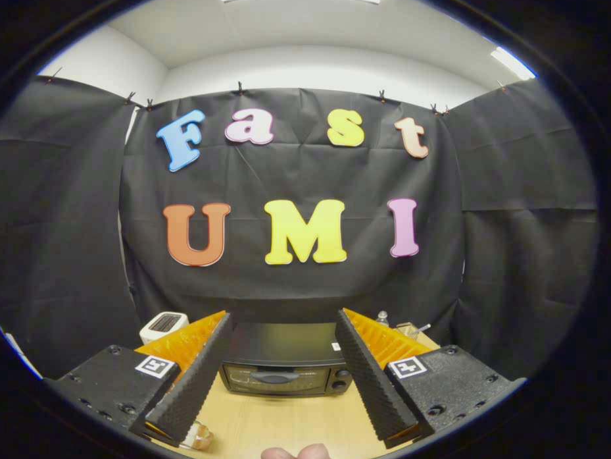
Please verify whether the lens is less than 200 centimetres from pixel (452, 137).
Yes.
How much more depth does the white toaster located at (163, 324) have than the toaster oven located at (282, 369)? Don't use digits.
Fifteen centimetres.
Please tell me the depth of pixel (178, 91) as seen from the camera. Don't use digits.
Ninety-six centimetres.
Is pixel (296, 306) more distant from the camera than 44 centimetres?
Yes.
